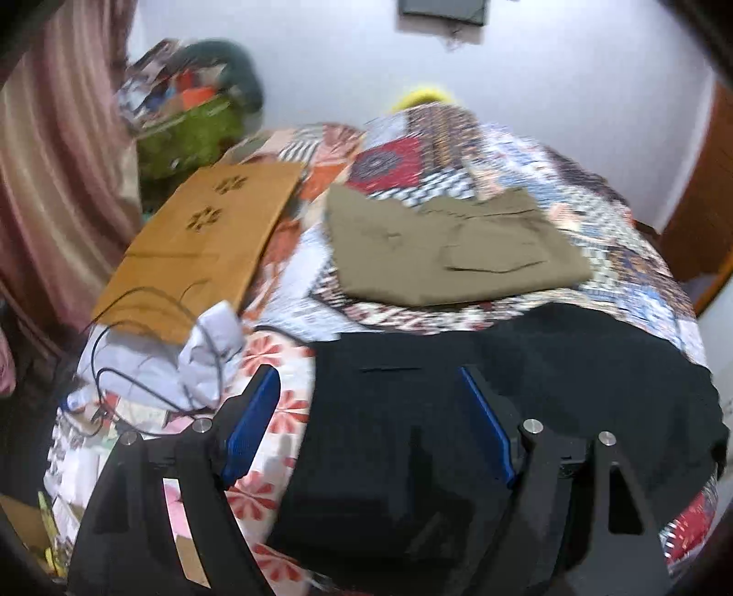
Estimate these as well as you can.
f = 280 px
depth reading for the point at 463,162: 470 millimeters
the wooden board depth value: 444 millimeters
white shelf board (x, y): Can't see any white shelf board
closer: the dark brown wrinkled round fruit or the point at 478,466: Not in frame
